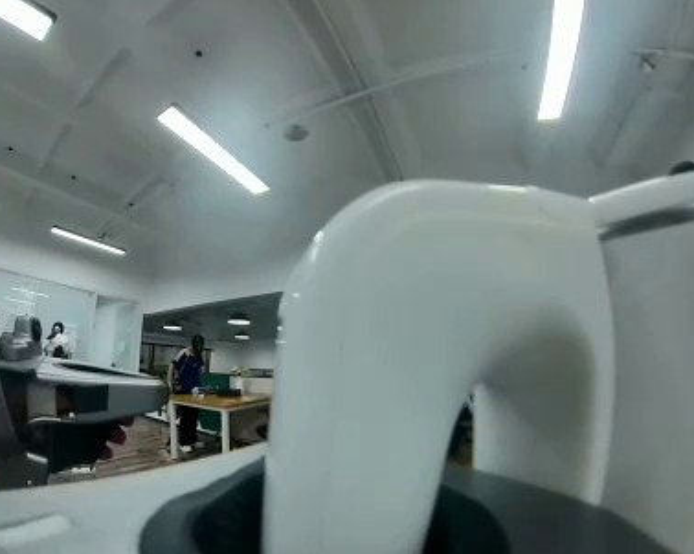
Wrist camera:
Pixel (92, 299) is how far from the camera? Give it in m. 3.9 m
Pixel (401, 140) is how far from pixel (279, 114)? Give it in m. 1.3 m
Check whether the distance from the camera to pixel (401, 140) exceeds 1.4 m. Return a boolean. True
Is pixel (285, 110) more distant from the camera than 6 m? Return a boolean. False
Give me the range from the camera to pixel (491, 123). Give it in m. 2.5 m
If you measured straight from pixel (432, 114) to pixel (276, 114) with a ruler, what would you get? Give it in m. 1.6 m
